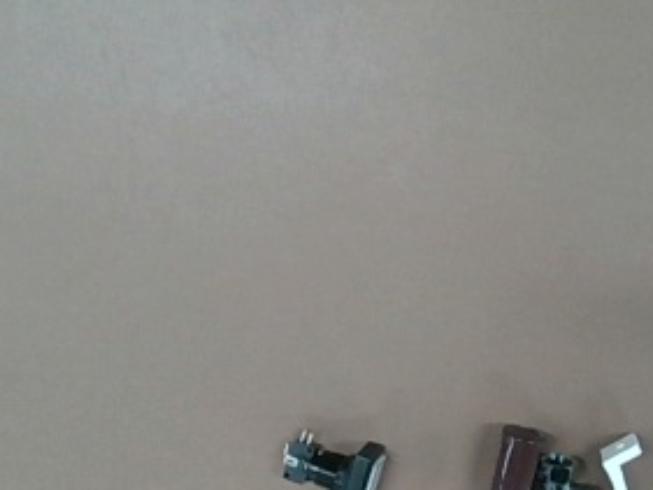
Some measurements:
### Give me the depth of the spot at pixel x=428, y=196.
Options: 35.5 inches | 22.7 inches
22.7 inches

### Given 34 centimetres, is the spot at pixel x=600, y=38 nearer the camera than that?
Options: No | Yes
No

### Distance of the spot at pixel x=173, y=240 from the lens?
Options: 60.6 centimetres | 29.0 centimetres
60.6 centimetres

